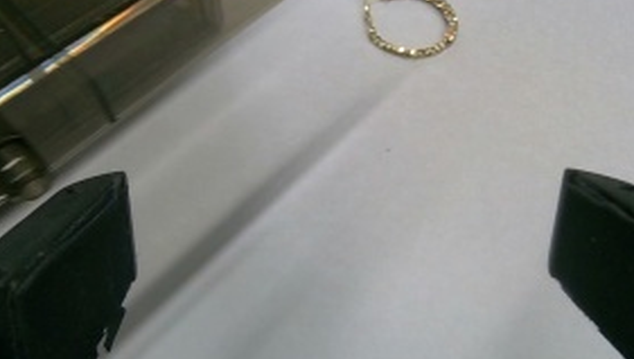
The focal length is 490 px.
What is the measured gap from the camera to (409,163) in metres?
0.199

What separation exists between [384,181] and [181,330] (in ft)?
0.305

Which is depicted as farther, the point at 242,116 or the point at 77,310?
the point at 242,116

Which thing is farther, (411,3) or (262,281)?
(411,3)

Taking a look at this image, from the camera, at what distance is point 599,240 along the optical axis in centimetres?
8.2

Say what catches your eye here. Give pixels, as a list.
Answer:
- bracelet (411, 21)

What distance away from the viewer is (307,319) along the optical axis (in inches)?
6.64

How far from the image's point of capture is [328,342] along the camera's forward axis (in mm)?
166

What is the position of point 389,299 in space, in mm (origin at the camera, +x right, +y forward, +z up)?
(25, 174, -42)

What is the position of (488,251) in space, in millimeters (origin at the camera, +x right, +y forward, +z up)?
(63, 184, -26)

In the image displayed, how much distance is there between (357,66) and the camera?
22.0 cm

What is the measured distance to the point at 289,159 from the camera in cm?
19.7

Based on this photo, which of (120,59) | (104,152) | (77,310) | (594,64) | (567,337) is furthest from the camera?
(594,64)

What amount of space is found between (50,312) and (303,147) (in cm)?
14.2

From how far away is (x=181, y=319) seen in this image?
0.545 feet

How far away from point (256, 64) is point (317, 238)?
8.6 cm

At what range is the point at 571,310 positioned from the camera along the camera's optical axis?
0.575ft

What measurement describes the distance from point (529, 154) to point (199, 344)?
0.483ft
